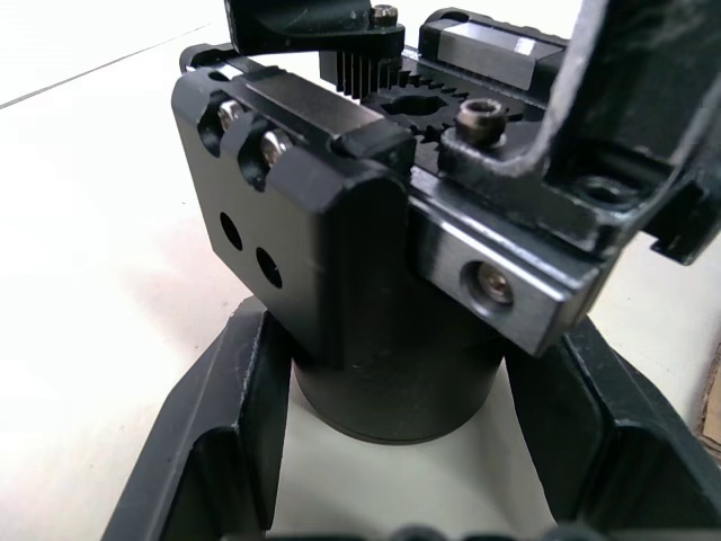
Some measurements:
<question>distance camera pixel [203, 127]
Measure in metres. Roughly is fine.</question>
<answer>0.06</answer>
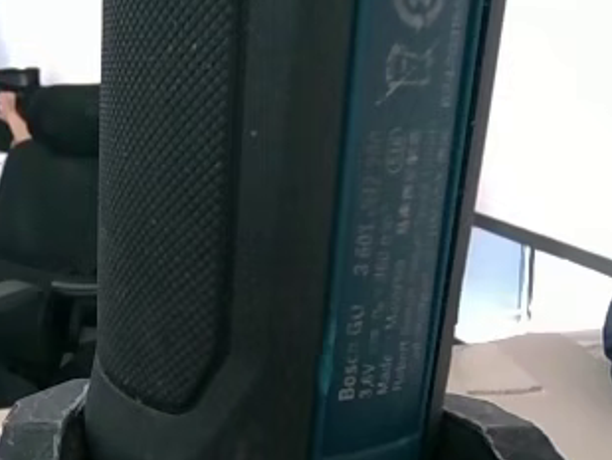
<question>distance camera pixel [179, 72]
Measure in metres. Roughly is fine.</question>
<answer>0.06</answer>
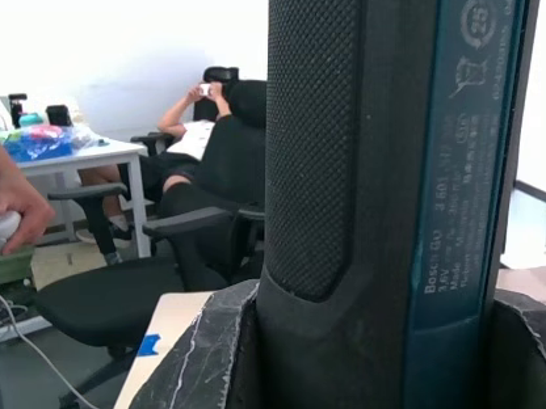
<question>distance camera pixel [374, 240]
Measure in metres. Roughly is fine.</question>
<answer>0.06</answer>
